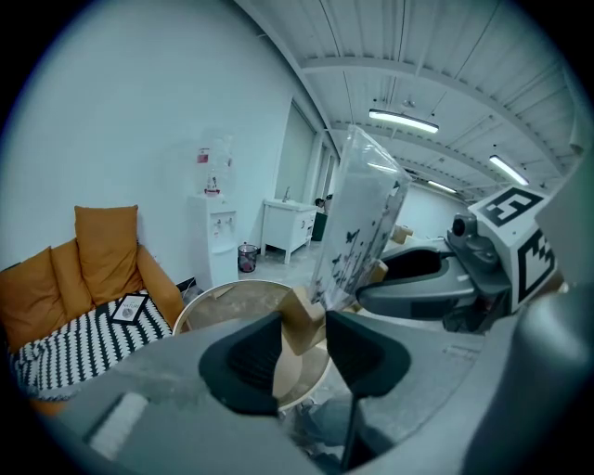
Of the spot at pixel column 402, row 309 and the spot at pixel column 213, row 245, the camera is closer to the spot at pixel column 402, row 309.
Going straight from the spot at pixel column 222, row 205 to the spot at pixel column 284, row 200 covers 50.9 inches.
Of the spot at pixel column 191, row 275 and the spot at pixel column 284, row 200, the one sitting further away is the spot at pixel column 284, row 200.
